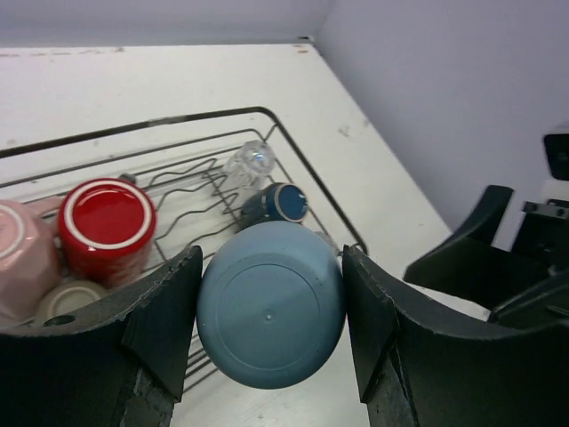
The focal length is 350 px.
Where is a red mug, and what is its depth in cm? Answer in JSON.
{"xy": [107, 227], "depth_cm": 30.9}
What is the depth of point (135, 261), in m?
0.330
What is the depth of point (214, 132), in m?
0.561
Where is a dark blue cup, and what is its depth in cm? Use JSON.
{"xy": [283, 203], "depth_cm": 41.6}
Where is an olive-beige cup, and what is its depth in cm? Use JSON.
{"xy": [66, 298], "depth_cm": 29.7}
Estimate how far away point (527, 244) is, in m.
0.269
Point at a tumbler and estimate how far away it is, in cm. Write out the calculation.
Pixel: (270, 305)
Endpoints: (196, 309), (343, 300)
Size in pixels = √((343 - 196)² + (309 - 300)²) = 147 px
Physical size ≈ 5.4 cm
Distance from the camera = focal length · physical size / size in pixels = 350 · 5.4 / 147 = 12.9 cm
